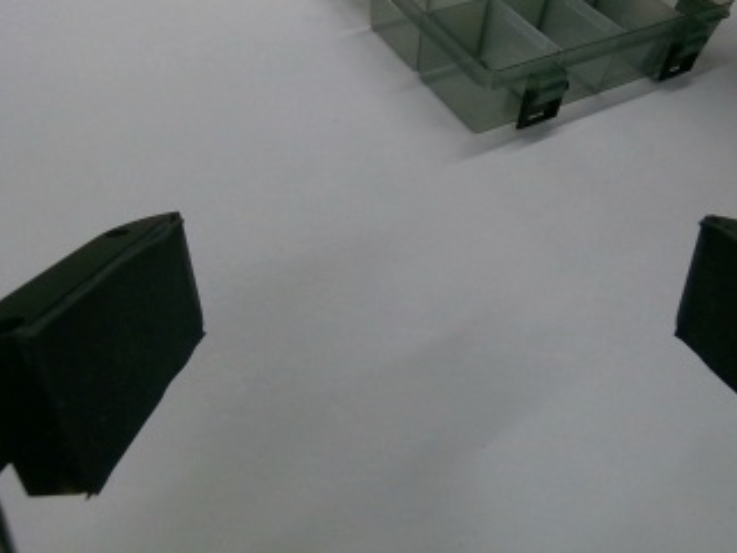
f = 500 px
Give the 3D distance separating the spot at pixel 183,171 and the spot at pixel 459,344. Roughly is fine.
0.16 m
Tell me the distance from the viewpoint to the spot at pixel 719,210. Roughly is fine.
0.25 m
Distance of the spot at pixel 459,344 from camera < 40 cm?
yes
